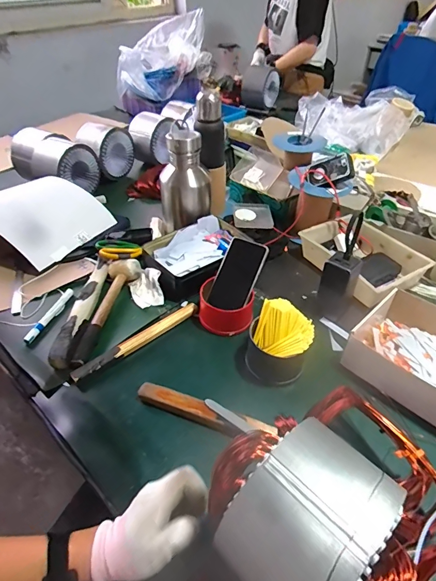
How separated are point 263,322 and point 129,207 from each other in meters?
0.631

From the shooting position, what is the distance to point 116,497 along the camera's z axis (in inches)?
19.55

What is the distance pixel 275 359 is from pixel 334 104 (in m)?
1.256

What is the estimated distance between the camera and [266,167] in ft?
3.438

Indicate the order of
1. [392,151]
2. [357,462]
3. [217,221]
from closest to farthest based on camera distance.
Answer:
[357,462] → [217,221] → [392,151]

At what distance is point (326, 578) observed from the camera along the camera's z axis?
0.890ft

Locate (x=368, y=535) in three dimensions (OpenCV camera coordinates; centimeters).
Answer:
(11.4, 18.6, 28.1)

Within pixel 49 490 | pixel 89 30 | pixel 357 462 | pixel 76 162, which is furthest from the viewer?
pixel 89 30

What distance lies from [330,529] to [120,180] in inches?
45.46

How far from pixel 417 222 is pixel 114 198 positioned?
0.849m

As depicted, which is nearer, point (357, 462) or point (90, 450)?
point (357, 462)

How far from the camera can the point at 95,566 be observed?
0.403 metres

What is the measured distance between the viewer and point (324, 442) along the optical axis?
0.343m

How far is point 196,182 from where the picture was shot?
867mm

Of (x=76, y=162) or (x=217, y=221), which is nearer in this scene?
(x=217, y=221)

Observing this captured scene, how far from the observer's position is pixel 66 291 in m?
0.772

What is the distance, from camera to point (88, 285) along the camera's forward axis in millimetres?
752

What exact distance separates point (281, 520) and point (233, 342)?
40.4 centimetres

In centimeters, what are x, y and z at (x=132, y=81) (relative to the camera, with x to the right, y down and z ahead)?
(-34.9, -85.4, 151.8)

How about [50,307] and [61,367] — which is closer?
[61,367]

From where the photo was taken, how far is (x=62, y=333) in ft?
2.157

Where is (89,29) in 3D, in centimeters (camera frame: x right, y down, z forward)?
(-64.5, -131.0, 186.3)

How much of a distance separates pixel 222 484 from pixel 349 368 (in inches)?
14.22
